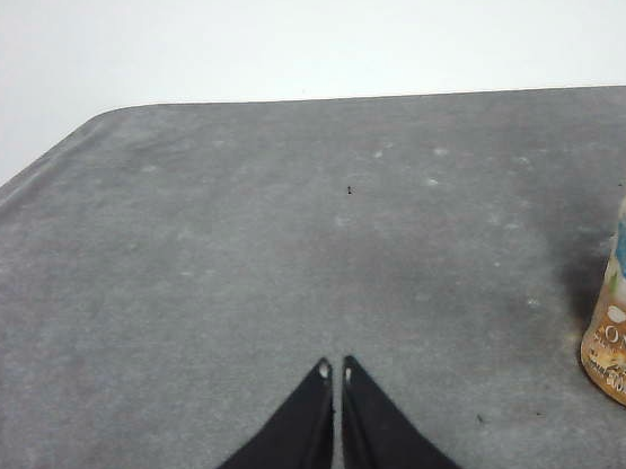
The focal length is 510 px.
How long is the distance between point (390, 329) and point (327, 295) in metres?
0.052

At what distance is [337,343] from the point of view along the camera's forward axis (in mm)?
298

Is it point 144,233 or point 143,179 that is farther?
point 143,179

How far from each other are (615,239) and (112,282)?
1.038 ft

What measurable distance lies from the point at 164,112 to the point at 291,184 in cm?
30.6

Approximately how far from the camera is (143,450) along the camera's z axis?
0.814 ft

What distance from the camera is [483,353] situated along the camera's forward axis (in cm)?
28.2

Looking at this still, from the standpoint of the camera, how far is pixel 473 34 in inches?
24.83

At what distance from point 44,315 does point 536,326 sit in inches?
12.28

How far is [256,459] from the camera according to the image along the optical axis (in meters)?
0.078

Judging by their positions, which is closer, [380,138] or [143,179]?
[143,179]

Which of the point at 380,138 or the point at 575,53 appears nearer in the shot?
the point at 380,138

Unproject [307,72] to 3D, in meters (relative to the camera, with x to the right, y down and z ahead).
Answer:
(-0.007, -0.209, 0.670)

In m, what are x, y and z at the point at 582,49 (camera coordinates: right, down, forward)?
(0.335, -0.230, 0.631)

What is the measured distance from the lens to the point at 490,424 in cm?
24.2

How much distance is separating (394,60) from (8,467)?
58.0 centimetres

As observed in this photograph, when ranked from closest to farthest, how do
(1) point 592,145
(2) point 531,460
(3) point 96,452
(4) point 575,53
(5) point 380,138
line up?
1. (2) point 531,460
2. (3) point 96,452
3. (1) point 592,145
4. (5) point 380,138
5. (4) point 575,53

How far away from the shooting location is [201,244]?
16.02 inches

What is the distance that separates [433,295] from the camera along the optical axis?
1.075 ft

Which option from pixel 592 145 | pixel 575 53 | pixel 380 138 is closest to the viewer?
pixel 592 145

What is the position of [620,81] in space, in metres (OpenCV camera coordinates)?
(0.396, -0.197, 0.650)

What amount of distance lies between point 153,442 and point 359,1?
1.794ft

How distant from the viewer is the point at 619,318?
22.8 centimetres
